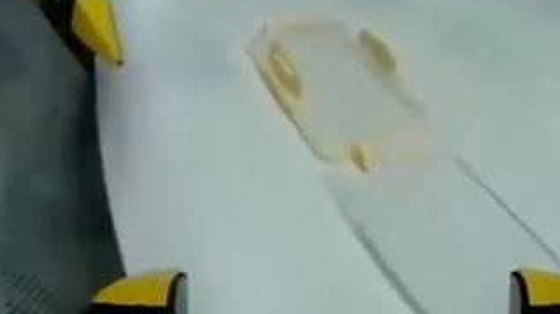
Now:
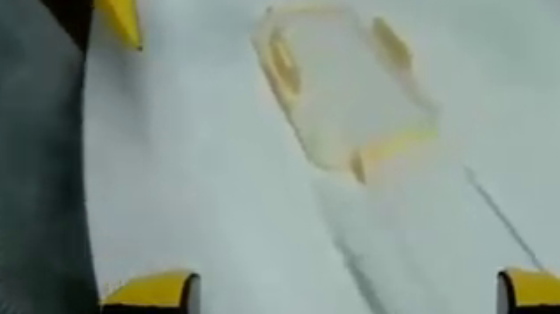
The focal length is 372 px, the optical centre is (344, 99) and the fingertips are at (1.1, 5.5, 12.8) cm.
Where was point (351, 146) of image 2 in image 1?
[351, 142]
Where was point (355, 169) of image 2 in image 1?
[357, 162]
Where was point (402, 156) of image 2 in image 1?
[398, 149]
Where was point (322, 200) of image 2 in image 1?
[330, 189]
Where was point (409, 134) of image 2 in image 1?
[401, 130]
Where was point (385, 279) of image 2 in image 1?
[397, 255]
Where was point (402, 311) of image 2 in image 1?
[417, 283]
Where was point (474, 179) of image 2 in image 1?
[469, 170]
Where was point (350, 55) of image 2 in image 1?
[341, 63]
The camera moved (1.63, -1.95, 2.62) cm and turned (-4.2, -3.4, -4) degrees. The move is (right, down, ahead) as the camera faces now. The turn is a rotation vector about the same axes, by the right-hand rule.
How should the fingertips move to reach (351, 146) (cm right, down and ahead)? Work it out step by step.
In image 1: (351, 142)
Lens distortion: small
Without the rotation = (351, 142) rotated by (4.2, 3.4, 4) degrees = (371, 116)
Disparity in y = 116 − 146 = -30 px
Pixels from centre = 116 − 99 = 17 px
Depth = (focal length × move down − pixels from centre × move ahead) ÷ disparity = (372 × (-1.95) − 17 × 2.62) ÷ (-30) = (-725.4 − 44.54) ÷ (-30) = -769.94 ÷ (-30) = 25.7 cm
Right of the camera = (x − centre x) × depth ÷ focal length = (351 − 344) × 25.7 ÷ 372 = 0.5 cm
Down from the camera = (y − centre y) × depth ÷ focal length = (146 − 99) × 25.7 ÷ 372 = 3.2 cm
From the fingertips = (right, down, depth) − fingertips = (0.5, 3.2, 25.7) − (1.1, 5.5, 12.8) = (-0.6, -2.3, 12.9) cm
Between the fingers? no
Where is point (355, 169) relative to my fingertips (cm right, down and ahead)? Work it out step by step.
In image 1: (357, 162)
Lens distortion: small
Without the rotation = (357, 162) rotated by (4.2, 3.4, 4) degrees = (375, 136)
Disparity in y = 136 − 169 = -33 px
Pixels from centre = 136 − 99 = 37 px
Depth = (focal length × move down − pixels from centre × move ahead) ÷ disparity = (372 × (-1.95) − 37 × 2.62) ÷ (-33) = (-725.4 − 96.94) ÷ (-33) = -822.34 ÷ (-33) = 24.9 cm
Right of the camera = (x − centre x) × depth ÷ focal length = (355 − 344) × 24.9 ÷ 372 = 0.7 cm
Down from the camera = (y − centre y) × depth ÷ focal length = (169 − 99) × 24.9 ÷ 372 = 4.7 cm
From the fingertips = (right, down, depth) − fingertips = (0.7, 4.7, 24.9) − (1.1, 5.5, 12.8) = (-0.4, -0.8, 12.1) cm
Between the fingers? no
